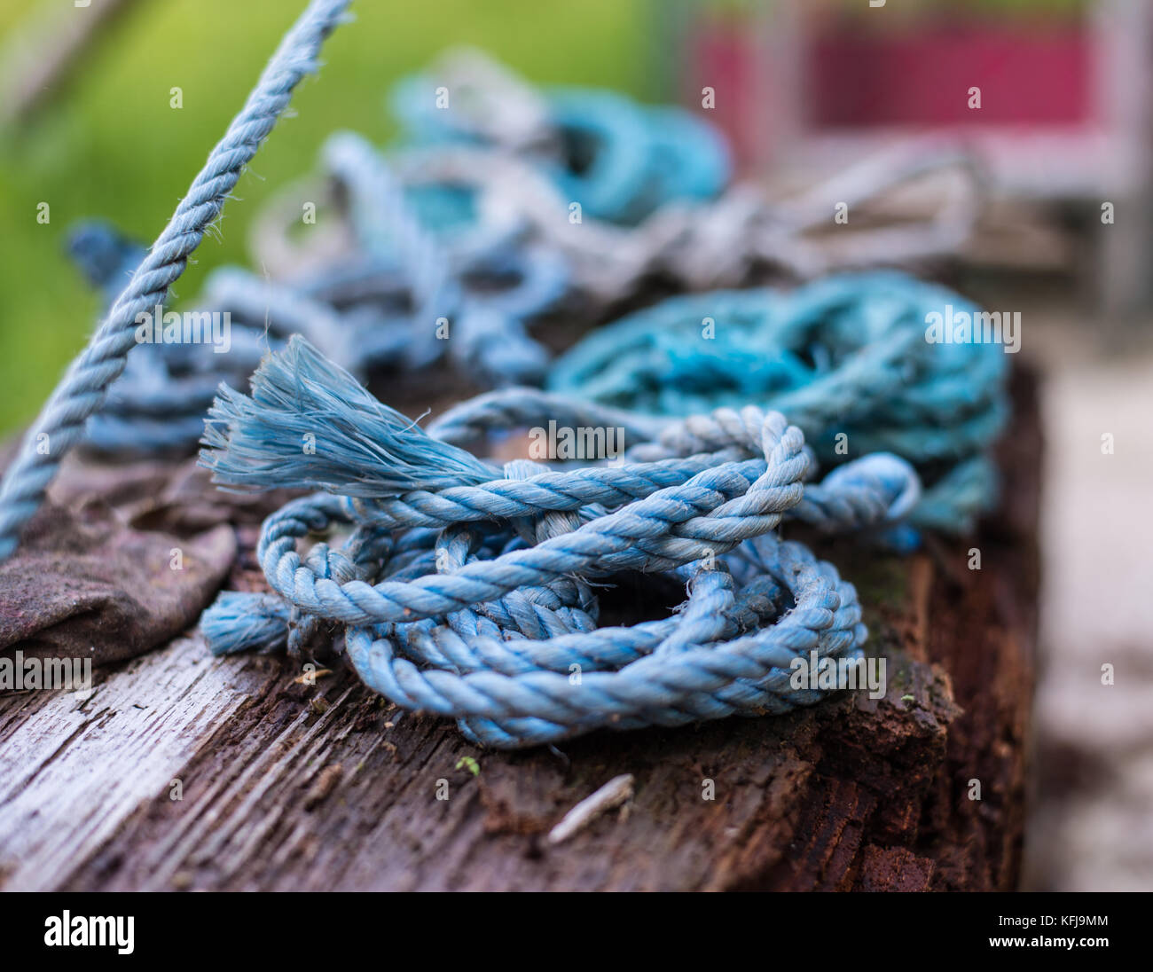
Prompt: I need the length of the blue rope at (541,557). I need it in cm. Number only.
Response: 22

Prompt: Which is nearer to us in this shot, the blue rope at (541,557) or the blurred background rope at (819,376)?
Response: blue rope

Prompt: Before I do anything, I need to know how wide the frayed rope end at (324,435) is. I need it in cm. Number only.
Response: 4

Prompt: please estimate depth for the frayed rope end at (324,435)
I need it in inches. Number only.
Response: 23

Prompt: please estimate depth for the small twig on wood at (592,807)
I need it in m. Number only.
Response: 0.55

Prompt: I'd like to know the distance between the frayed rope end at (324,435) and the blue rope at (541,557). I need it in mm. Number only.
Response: 86

